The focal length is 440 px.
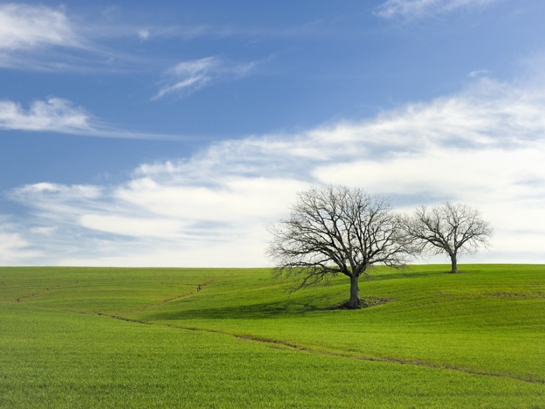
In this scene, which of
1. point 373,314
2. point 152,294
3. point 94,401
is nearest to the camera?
point 94,401

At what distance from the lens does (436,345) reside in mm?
28261

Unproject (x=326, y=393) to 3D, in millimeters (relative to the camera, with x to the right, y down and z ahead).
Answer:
(2021, 7159, 16742)

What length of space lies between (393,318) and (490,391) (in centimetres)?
2546

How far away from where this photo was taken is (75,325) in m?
36.6

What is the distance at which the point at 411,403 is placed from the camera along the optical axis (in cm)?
1577

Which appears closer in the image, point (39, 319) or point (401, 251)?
point (39, 319)

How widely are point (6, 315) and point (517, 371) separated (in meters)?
43.9

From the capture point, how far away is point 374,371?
2028 cm

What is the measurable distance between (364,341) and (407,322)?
13.0 m

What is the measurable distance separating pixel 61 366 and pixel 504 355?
23.0 meters

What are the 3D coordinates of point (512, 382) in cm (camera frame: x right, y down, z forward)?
(1010, 748, 1883)

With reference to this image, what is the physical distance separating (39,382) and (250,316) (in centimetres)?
3018

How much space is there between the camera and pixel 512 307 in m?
41.8

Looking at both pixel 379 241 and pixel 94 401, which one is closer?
pixel 94 401

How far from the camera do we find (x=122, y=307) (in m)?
57.5

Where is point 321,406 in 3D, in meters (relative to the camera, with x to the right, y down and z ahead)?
(1.68, 6.97, 15.26)

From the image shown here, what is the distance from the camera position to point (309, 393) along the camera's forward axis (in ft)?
54.9

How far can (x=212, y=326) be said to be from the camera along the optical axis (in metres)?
39.4

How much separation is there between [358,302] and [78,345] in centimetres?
3096

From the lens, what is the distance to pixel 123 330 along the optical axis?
34325 mm

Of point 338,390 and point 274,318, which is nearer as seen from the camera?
point 338,390

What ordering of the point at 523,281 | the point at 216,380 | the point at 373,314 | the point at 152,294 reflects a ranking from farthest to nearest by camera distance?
the point at 152,294, the point at 523,281, the point at 373,314, the point at 216,380
